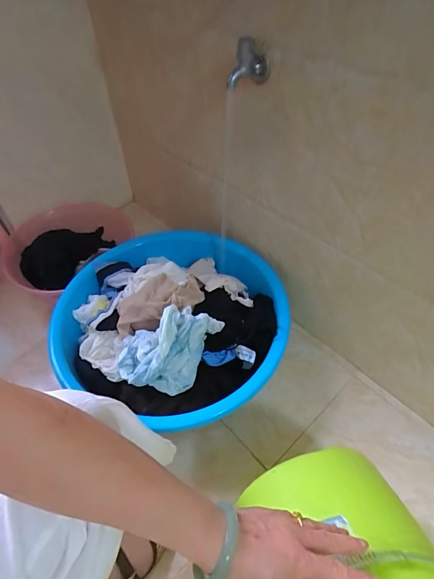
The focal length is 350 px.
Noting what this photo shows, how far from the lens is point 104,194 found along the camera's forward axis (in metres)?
1.182

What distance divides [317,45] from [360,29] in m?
0.061

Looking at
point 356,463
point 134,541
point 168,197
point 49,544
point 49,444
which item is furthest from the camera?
point 168,197

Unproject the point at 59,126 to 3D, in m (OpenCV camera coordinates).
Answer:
(-0.431, -0.444, 0.962)

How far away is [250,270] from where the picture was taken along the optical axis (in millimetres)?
825

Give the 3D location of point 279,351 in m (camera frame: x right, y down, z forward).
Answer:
(0.121, 0.120, 0.680)

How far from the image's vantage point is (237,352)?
27.74 inches

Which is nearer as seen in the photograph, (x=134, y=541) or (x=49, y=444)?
(x=49, y=444)

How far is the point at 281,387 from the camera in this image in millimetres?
816

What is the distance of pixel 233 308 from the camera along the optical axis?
2.500ft

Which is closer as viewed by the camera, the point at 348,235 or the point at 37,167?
the point at 348,235

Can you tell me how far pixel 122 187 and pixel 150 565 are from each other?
3.367 ft

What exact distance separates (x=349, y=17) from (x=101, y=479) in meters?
0.624

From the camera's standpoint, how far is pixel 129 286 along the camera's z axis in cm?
75.1

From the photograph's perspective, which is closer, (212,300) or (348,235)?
(348,235)

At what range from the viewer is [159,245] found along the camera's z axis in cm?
91.6

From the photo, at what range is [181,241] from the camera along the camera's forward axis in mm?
900

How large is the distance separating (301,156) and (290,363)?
46.8 cm

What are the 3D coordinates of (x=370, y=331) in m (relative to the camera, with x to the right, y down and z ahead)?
(0.328, 0.090, 0.750)

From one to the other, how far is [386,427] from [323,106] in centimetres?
64.7

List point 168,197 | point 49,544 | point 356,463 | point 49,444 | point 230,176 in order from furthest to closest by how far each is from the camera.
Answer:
point 168,197 > point 230,176 > point 356,463 > point 49,544 > point 49,444

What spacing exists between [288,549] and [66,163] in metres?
1.110

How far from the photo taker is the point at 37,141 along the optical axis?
100.3 centimetres
